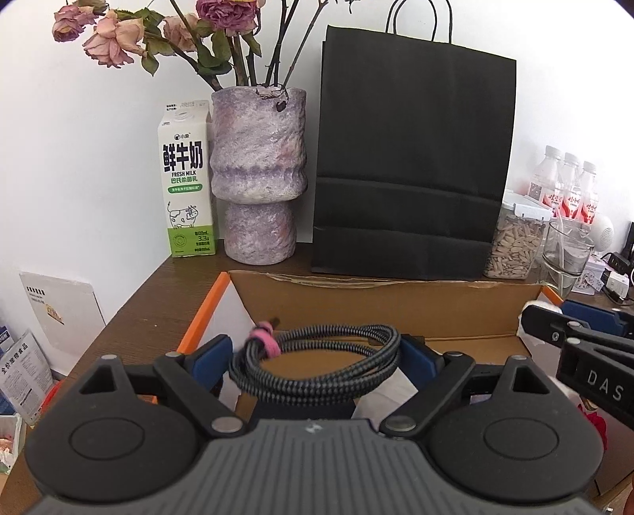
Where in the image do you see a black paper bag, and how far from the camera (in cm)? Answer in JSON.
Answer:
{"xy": [412, 166], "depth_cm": 33.9}

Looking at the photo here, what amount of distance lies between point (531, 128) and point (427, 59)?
0.27 meters

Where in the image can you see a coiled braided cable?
(317, 363)

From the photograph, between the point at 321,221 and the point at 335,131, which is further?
the point at 321,221

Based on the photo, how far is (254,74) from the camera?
28.5 centimetres

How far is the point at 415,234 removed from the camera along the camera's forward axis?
0.38 m

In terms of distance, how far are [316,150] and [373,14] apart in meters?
0.25

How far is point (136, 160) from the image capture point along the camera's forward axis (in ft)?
1.50

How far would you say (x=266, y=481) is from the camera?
4.2 centimetres

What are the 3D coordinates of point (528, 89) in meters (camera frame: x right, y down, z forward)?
(0.373, -0.308, 0.346)

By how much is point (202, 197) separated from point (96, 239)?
0.37 meters

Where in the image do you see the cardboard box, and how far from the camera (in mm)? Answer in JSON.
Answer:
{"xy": [380, 305], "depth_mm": 262}

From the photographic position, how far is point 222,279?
0.780ft

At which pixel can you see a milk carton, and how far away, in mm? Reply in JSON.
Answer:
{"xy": [186, 182], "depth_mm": 378}

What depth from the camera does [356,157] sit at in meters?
0.34

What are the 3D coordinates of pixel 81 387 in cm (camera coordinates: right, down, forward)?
(-7.0, 3.7, 6.2)

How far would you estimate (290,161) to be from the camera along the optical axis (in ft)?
1.16

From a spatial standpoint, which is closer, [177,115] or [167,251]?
[177,115]

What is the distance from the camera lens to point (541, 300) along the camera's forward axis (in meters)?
0.25

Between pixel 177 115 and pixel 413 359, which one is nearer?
pixel 413 359

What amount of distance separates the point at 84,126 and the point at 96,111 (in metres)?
0.04
